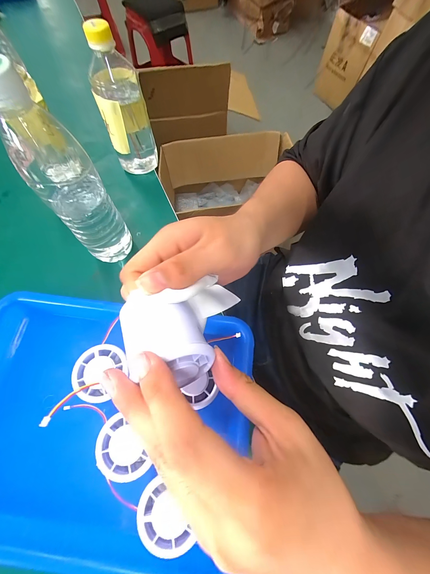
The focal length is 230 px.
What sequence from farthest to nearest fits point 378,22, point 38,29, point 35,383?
1. point 378,22
2. point 38,29
3. point 35,383

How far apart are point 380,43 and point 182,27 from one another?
1.075 meters

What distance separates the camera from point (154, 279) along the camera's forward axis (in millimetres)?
152

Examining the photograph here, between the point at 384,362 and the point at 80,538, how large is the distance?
34.6 cm

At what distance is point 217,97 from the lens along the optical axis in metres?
0.947

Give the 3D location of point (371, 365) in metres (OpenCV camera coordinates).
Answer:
(0.171, 0.086, 0.250)

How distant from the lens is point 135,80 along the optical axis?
0.331m

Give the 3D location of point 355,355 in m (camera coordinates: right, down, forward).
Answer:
(0.164, 0.080, 0.267)

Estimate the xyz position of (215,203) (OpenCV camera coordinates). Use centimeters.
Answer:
(0.1, -43.4, 118.2)

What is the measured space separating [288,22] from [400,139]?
268.0 centimetres

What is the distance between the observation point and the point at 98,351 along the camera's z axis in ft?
0.807

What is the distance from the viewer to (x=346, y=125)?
242mm

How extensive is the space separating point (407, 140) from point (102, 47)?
342 mm

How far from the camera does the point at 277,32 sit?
1897 millimetres

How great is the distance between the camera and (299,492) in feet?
0.349

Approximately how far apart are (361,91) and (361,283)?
0.635 feet

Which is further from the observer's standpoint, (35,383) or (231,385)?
(35,383)

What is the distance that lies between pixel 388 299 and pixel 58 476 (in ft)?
1.351

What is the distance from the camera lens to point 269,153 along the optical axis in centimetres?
99.7

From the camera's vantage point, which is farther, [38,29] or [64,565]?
[38,29]

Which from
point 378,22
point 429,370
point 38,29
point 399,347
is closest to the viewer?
point 429,370

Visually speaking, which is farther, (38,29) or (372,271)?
(38,29)

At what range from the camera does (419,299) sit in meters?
0.198
